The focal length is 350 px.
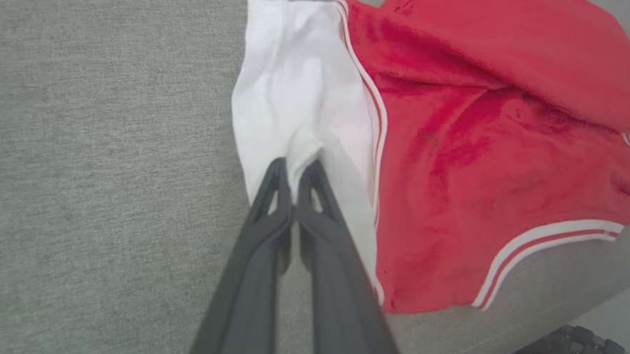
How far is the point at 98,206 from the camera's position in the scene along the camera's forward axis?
0.534ft

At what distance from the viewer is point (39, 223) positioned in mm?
154

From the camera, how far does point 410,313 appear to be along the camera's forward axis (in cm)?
20.6

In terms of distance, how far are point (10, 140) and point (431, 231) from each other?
0.708ft

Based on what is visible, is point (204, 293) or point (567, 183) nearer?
point (204, 293)

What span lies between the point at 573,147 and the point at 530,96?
4.7 cm

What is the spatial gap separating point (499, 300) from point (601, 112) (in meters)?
0.164

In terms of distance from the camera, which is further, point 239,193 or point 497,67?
point 497,67

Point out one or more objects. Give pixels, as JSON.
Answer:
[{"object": "white sleeve", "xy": [293, 81]}]

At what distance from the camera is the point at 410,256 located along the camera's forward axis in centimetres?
19.3

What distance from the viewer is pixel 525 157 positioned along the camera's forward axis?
23.3cm

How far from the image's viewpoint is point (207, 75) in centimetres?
19.5

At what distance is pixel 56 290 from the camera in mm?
151

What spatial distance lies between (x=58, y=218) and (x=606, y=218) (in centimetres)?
33.8

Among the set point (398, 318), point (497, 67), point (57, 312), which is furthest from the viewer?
point (497, 67)

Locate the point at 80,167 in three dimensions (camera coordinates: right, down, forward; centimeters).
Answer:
(-11.1, -0.4, 16.4)

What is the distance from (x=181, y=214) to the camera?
17.3 cm

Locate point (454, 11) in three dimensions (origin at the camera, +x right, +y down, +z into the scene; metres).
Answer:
(0.110, -0.130, 0.264)
